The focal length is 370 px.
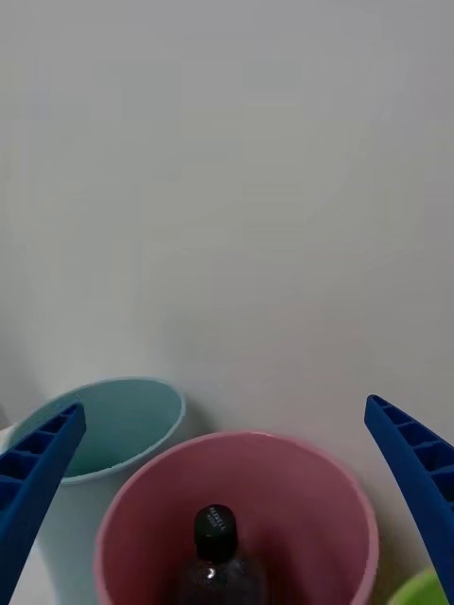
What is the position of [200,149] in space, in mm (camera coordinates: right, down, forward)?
(-18, -123, 292)

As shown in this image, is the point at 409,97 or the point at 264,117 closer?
the point at 409,97

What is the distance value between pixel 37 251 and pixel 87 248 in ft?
0.612

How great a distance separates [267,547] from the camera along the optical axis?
0.995 ft

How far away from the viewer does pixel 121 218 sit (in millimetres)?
398

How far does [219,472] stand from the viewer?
300 millimetres

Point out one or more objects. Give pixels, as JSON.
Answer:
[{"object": "PET bottle", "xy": [216, 562]}]

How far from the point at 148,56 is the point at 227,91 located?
95mm

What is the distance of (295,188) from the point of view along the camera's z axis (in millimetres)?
245

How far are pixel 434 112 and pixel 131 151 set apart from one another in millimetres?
263

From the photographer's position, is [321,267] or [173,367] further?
[173,367]

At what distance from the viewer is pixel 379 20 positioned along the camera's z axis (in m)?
0.186

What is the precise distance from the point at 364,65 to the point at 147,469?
0.292 m

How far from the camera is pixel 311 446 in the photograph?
0.275 meters

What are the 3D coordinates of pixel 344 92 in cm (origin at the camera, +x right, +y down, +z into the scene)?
(6.8, -12.0, 20.7)

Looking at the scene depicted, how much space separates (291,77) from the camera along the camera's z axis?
0.739ft

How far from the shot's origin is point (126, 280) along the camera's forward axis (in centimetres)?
42.9

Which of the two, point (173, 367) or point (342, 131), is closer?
point (342, 131)
